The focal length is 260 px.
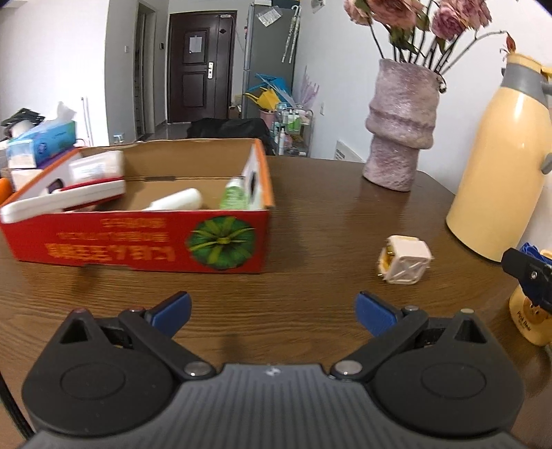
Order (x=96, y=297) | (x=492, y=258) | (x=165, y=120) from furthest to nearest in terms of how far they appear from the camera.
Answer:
(x=165, y=120) > (x=492, y=258) > (x=96, y=297)

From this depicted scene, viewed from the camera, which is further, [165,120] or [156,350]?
[165,120]

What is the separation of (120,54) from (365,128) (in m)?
2.782

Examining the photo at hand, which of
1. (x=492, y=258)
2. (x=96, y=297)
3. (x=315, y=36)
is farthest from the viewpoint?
(x=315, y=36)

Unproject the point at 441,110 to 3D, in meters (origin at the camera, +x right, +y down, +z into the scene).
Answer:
(0.495, -0.355, 0.586)

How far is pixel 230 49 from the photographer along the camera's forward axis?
359.0 cm

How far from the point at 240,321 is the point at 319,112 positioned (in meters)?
1.796

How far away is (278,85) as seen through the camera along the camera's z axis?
2.203 meters

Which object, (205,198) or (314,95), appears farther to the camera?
(314,95)

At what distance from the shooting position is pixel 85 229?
18.9 centimetres

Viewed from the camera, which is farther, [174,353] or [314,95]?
[314,95]

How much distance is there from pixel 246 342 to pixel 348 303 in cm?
9.8

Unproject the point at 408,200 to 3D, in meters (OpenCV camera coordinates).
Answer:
(0.245, -0.053, 0.424)

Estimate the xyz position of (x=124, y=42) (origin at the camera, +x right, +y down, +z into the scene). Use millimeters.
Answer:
(-1725, -2156, 1994)

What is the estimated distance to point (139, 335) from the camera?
0.235ft

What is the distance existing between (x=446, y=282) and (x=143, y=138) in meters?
3.808

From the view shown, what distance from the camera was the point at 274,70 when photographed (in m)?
2.483

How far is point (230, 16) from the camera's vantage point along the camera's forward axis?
10.542ft

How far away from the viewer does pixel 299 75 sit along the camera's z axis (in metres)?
2.247

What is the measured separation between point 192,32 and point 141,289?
4780mm

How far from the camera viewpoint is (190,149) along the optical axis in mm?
381

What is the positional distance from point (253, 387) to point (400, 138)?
17.45 inches

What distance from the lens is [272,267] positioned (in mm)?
253
